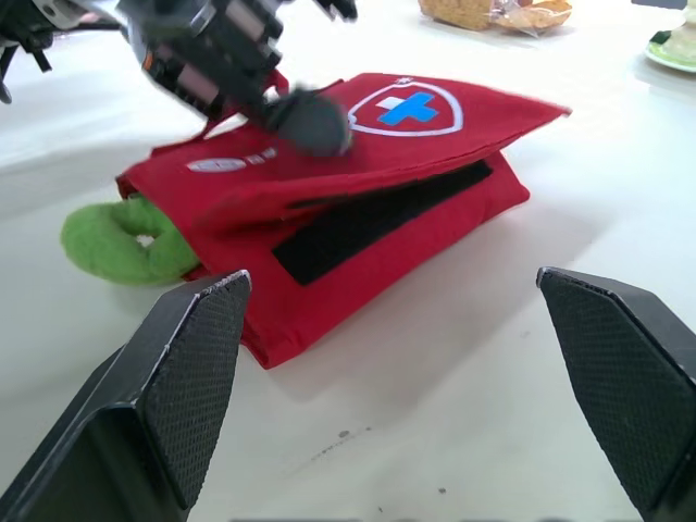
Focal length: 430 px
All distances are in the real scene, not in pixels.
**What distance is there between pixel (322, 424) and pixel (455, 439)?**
4.7cm.

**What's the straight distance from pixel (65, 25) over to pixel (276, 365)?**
27.1cm.

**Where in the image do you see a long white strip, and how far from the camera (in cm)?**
Long white strip not visible.

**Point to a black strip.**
(381, 218)

